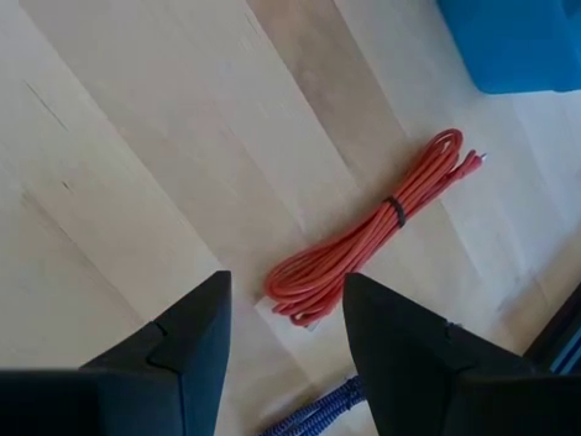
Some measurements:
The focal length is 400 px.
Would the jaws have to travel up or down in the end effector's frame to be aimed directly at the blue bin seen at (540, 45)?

Up

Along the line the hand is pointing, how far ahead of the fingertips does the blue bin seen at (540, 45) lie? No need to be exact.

Approx. 0.14 metres

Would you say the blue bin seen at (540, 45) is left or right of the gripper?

Right

